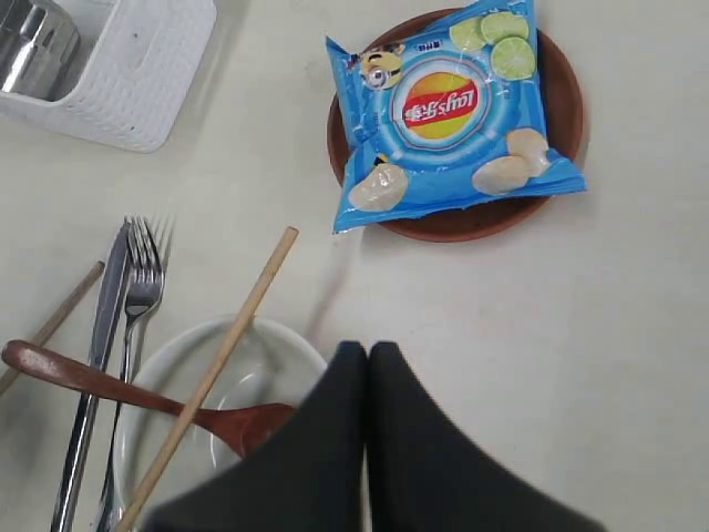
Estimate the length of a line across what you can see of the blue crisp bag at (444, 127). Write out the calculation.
Physical size ≈ 10.8 cm
Opposite edges: (427, 26), (459, 208)
Size in the image = √((459 - 427)² + (208 - 26)²) = 185 px
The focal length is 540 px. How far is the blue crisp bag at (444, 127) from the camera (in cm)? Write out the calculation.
Depth = focal length · physical size / size in the image = 540 · 10.8 / 185 = 31.5 cm
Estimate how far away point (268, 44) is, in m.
0.40
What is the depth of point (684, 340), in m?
0.28
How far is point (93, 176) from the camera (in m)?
0.41
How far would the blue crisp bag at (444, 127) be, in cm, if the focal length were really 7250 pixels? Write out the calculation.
Depth = focal length · physical size / size in the image = 7250 · 10.8 / 185 = 423.2 cm
